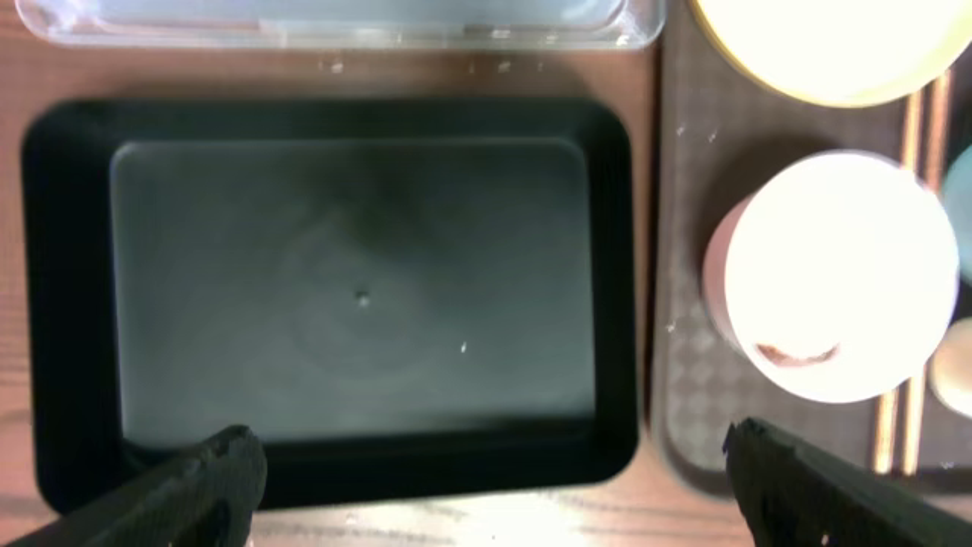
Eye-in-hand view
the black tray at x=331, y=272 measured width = 0.27 meters.
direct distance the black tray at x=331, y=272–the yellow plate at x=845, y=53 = 0.32 meters.
